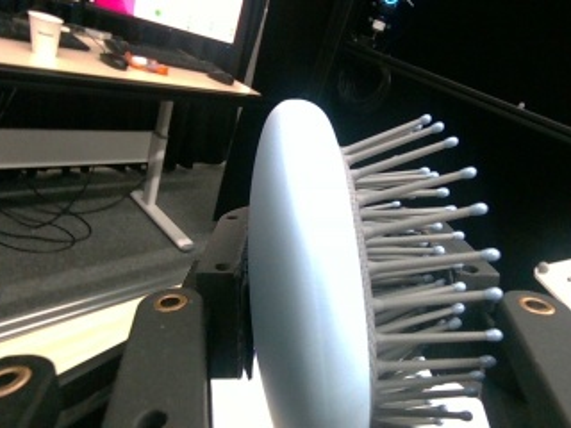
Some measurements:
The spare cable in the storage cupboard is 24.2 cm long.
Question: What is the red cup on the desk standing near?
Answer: The cup on the desk is white, not red, and it stands near the screen.

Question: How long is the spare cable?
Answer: 24.2 cm

Question: If you measured straight from the paper cup @ (45, 32) to the brush @ (309, 295) with a ruler, what would you get? Answer in a sentence.
Answer: Between the paper cup @ (45, 32) and the brush @ (309, 295), the distance is 118.1 cm.

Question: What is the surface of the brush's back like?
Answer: The back of the brush is smooth and shiny, with no pattern.

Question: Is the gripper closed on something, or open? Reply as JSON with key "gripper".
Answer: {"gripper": "closed"}

